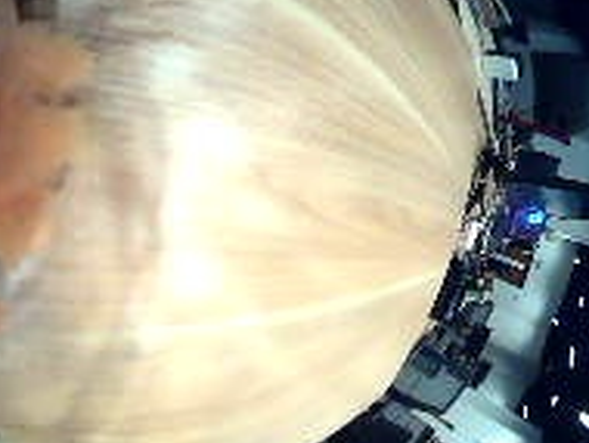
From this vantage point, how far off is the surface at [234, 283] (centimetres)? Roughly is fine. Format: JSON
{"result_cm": 10}
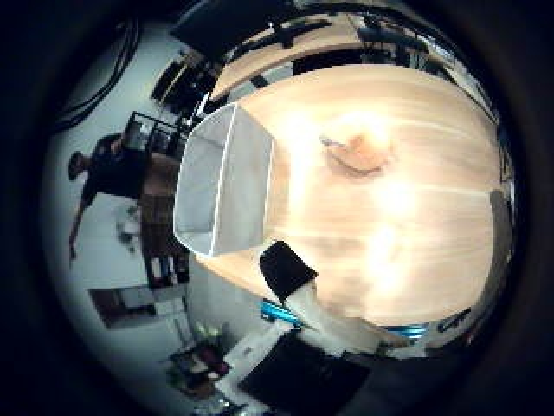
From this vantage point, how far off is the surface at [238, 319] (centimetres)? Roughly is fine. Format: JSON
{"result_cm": 135}
